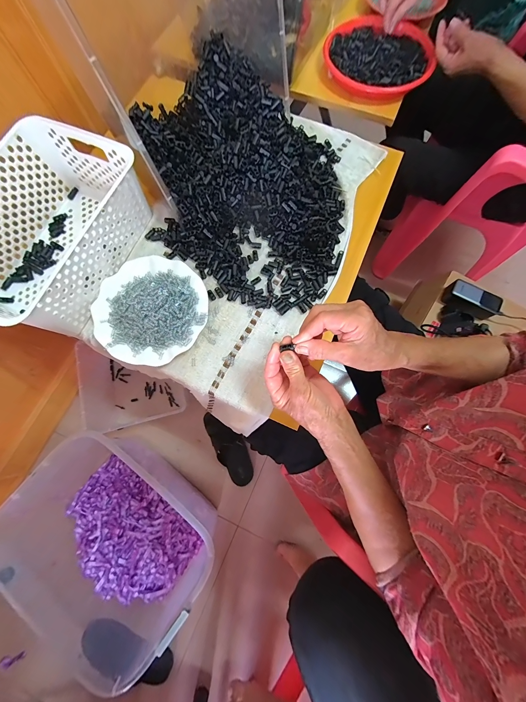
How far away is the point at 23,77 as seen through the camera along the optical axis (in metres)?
0.442

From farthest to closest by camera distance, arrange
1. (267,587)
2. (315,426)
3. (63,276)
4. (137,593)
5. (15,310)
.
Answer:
(267,587) > (137,593) > (15,310) > (63,276) > (315,426)

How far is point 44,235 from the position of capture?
468 millimetres

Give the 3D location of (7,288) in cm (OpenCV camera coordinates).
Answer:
(-44.2, -10.8, 44.2)

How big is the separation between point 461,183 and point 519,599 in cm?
82.2

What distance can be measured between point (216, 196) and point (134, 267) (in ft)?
0.619

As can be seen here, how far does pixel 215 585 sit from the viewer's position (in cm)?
77.7

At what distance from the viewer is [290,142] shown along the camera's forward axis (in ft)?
1.507

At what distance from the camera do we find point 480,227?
0.727 m

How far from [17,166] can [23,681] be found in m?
1.247

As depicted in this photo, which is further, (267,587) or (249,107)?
(267,587)

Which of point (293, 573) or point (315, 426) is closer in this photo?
point (315, 426)

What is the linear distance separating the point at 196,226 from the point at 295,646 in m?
0.647

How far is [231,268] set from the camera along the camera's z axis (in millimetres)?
444

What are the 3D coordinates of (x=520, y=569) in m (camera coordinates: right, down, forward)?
(0.184, 0.156, 0.183)

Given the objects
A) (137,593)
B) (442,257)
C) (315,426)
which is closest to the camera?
(315,426)

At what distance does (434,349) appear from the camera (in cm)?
32.2

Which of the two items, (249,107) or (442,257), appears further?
(442,257)

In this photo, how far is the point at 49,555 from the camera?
2.586 ft

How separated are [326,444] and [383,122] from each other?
26.87 inches

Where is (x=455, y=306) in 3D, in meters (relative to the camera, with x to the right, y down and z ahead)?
(0.545, -0.125, 0.723)

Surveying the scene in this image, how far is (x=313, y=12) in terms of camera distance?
1.963 ft

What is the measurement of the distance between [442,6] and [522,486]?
99.9 cm
